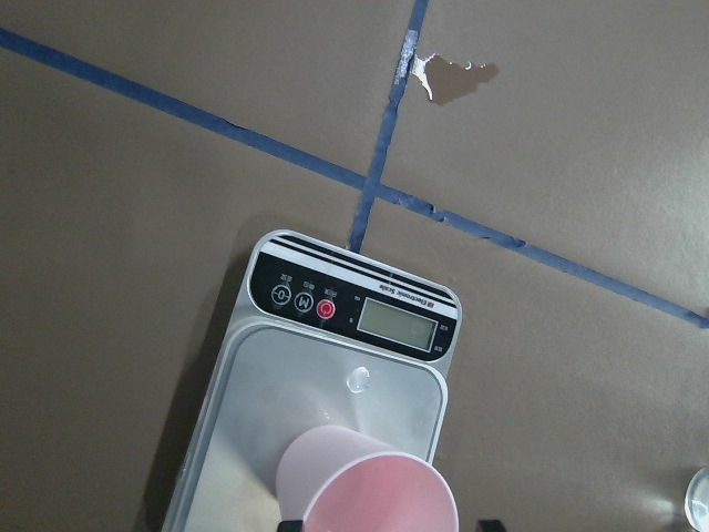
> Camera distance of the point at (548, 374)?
40 centimetres
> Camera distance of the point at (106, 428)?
30 centimetres
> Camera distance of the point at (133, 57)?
30 centimetres
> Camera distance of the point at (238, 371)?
29 centimetres
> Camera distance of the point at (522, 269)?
39 centimetres
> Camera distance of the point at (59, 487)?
29 centimetres
